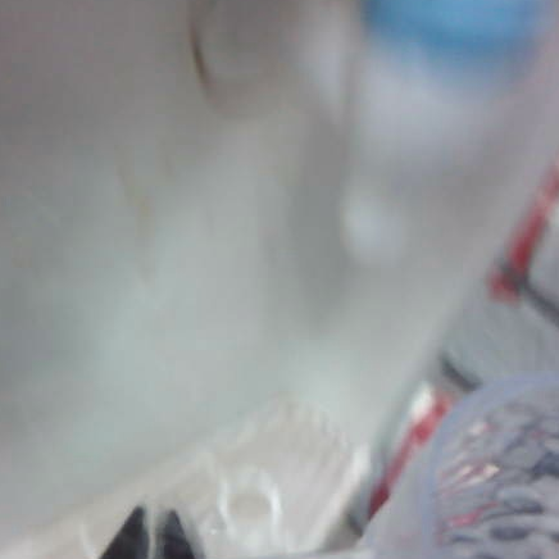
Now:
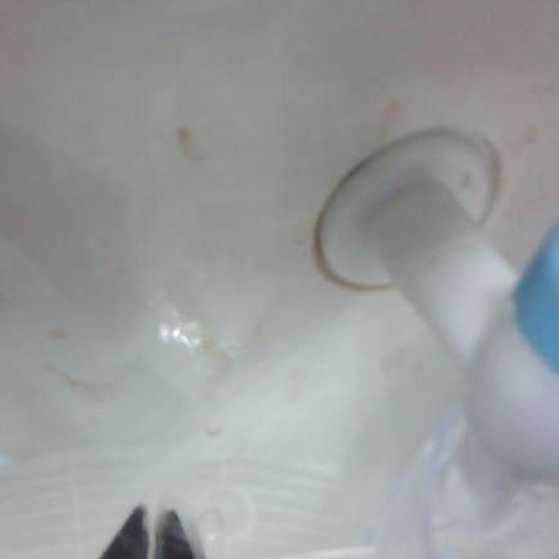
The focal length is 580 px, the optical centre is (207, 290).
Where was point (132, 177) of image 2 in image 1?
[31, 19]
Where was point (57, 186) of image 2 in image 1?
out of view
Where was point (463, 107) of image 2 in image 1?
out of view
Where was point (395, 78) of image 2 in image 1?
out of view
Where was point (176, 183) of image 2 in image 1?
[71, 21]
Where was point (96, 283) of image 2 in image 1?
[21, 138]
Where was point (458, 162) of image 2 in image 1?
out of view
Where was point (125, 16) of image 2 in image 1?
out of view
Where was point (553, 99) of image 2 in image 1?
out of view
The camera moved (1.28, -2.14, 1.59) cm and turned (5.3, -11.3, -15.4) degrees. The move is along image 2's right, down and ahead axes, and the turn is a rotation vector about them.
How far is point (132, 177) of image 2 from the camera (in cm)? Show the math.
In image 1: (31, 19)
Lens distortion: small
Corrected for the turn = (31, 19) rotated by (-5.3, 11.3, 15.4) degrees = (219, 68)
Shift in y = 68 - 177 = -109 px
Pixels from centre = 68 - 290 = -222 px
Depth = (focal length * move down - pixels from centre * move ahead) / shift = (580 * (-2.14) - (-222) * 1.59) / (-109) = (-1241.2 - (-352.98)) / (-109) = -888.22 / (-109) = 8.1 cm
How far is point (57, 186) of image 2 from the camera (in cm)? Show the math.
In image 1: out of view, so can't triangulate
Depth ~ 8.1 cm
